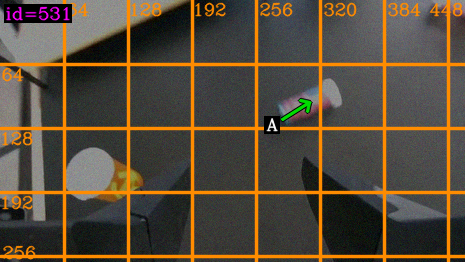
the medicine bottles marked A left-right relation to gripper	right
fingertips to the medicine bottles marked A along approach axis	6 inches
